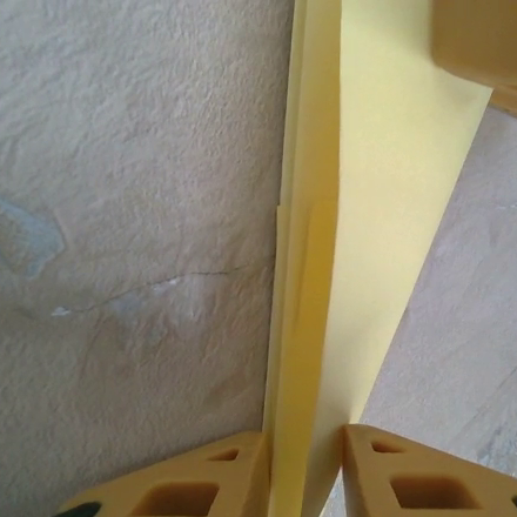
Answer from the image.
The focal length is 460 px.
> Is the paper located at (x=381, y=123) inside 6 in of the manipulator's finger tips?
Yes
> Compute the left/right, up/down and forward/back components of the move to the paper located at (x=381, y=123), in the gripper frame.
0.6 in to the right, 2.4 in up, 0.8 in forward
